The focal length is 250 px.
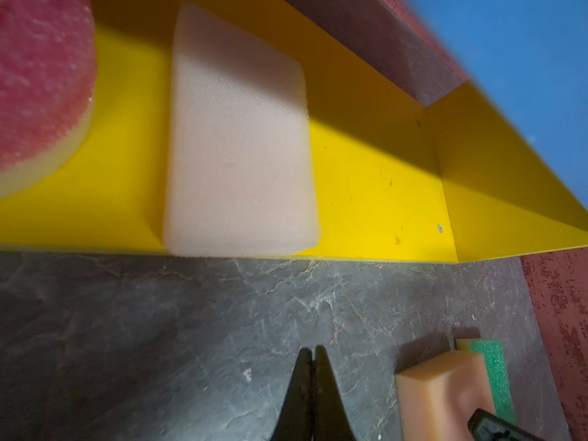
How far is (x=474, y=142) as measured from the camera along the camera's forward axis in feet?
0.88

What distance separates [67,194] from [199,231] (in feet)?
0.17

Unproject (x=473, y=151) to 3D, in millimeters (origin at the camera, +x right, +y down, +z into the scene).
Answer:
(207, -74, 269)

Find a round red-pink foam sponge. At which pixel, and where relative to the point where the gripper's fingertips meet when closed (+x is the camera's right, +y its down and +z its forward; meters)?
(20, 88), offset (-0.081, -0.084, -0.021)

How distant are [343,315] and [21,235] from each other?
0.545ft

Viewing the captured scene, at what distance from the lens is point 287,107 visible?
142 mm

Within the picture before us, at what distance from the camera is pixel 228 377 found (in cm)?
12.8

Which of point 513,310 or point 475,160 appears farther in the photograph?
point 513,310

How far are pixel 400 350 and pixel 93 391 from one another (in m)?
0.20

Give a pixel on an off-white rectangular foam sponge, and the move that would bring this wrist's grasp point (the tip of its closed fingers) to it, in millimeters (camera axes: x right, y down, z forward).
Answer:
(240, 153), offset (-31, -80, 24)

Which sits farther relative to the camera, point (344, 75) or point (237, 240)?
point (344, 75)

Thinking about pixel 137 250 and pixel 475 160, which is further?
pixel 475 160

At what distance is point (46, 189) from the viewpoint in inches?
3.92

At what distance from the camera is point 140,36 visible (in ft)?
0.43

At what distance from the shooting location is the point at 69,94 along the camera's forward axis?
84mm

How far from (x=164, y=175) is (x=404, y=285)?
0.691 feet

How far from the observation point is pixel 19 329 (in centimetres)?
9.6

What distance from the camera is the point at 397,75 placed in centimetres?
33.3

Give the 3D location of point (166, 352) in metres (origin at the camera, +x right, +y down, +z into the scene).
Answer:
(-0.057, 0.056, 0.117)
